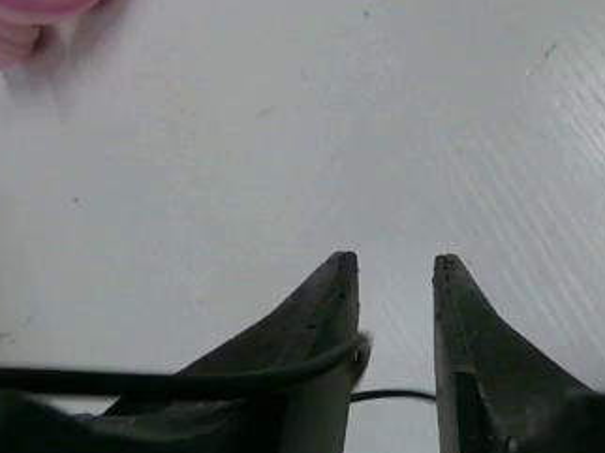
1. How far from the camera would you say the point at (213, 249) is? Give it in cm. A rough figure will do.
It's roughly 34 centimeters from the lens.
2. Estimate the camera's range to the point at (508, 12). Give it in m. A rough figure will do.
Approximately 0.26 meters.
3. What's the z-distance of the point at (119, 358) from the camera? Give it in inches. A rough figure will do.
The depth is 14 inches.
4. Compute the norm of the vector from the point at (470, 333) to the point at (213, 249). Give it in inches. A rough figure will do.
Best guess: 10 inches.
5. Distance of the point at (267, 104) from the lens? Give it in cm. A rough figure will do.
The depth is 33 centimeters.
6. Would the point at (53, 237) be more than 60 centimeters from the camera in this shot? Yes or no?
no
